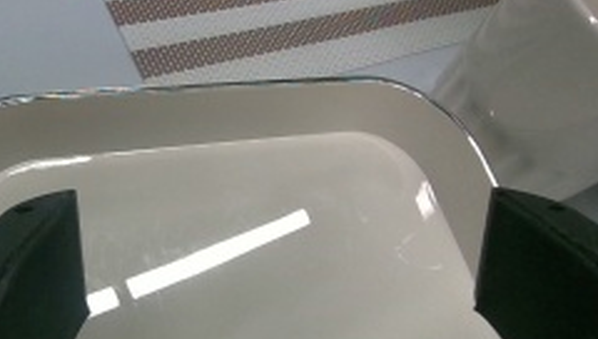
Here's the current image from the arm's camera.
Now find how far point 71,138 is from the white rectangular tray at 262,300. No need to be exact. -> Straight-line distance, the white rectangular tray at 262,300 to point 71,138: 66 mm.
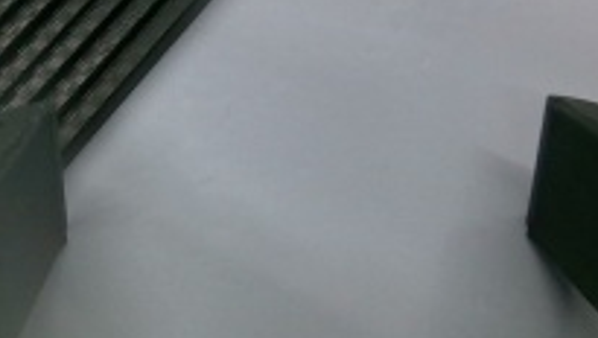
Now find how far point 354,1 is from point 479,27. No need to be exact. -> Straight-line distance, point 479,27 to point 354,1: 25 mm.
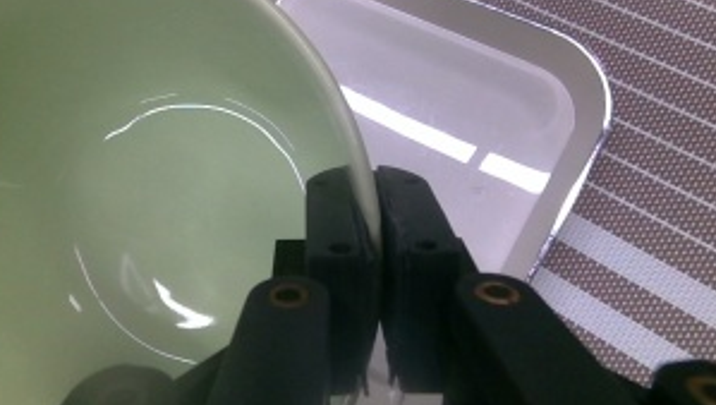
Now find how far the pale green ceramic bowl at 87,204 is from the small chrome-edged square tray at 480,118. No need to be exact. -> Straight-line distance, the small chrome-edged square tray at 480,118 to the pale green ceramic bowl at 87,204: 143 mm.
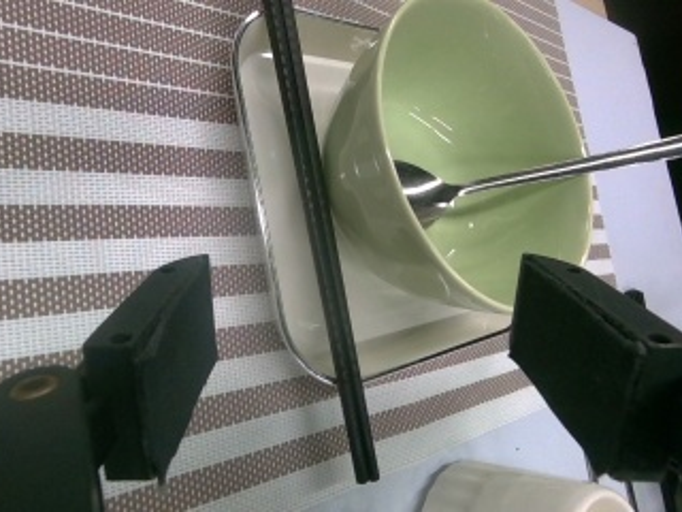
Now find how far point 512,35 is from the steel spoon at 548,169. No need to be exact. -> Straight-line distance, the steel spoon at 548,169 to point 512,35: 58 mm.
